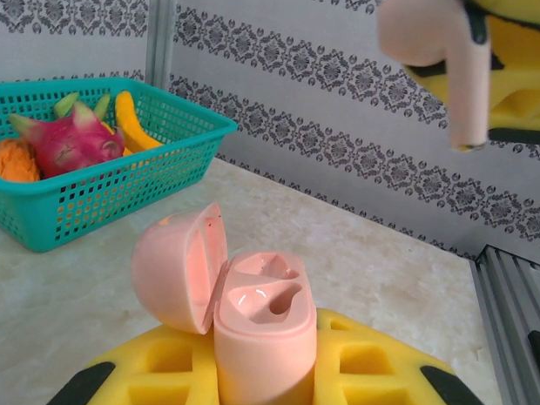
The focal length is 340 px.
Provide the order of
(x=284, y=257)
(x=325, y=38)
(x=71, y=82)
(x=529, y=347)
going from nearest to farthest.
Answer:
1. (x=284, y=257)
2. (x=529, y=347)
3. (x=71, y=82)
4. (x=325, y=38)

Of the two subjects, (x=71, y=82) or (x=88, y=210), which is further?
(x=71, y=82)

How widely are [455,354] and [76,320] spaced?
39.2 cm

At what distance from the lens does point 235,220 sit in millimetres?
497

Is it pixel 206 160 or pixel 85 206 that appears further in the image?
pixel 206 160

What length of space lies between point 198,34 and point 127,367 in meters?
0.718

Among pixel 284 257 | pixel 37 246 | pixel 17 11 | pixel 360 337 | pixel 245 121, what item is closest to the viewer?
pixel 360 337

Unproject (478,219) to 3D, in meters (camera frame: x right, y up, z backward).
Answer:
(0.371, -0.031, -0.610)

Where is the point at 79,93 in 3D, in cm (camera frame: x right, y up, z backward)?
(-30.6, 17.5, -54.1)

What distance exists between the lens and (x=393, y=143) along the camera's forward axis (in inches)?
24.21

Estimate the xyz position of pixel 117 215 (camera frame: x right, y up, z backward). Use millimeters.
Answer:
(-192, -16, -425)

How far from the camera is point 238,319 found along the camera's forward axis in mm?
63

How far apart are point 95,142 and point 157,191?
0.101 metres

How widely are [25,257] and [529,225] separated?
28.87 inches

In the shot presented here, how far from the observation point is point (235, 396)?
0.205ft

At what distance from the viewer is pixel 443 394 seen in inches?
2.15

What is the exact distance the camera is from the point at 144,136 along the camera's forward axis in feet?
1.678

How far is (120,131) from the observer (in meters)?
0.475

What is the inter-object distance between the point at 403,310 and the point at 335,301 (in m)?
0.088

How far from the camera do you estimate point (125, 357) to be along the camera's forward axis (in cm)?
6.4

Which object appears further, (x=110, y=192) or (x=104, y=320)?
(x=110, y=192)

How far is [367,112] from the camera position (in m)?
0.612

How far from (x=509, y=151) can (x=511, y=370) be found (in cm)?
33.6
